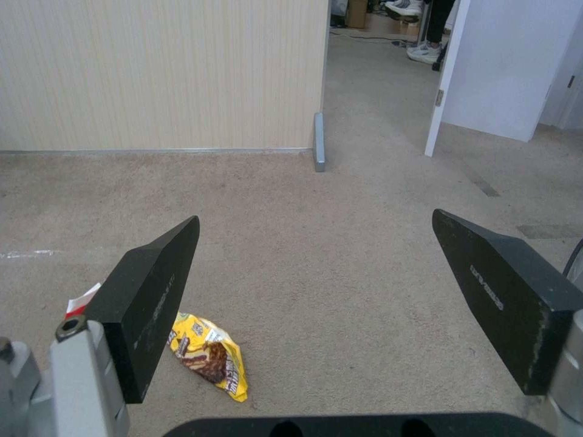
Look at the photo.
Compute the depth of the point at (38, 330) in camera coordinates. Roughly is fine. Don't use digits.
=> Five hundred forty-four millimetres.
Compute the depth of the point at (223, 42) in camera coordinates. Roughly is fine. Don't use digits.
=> Nine hundred forty-five millimetres.
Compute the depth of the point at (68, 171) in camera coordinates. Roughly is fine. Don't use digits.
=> Nine hundred twenty millimetres.
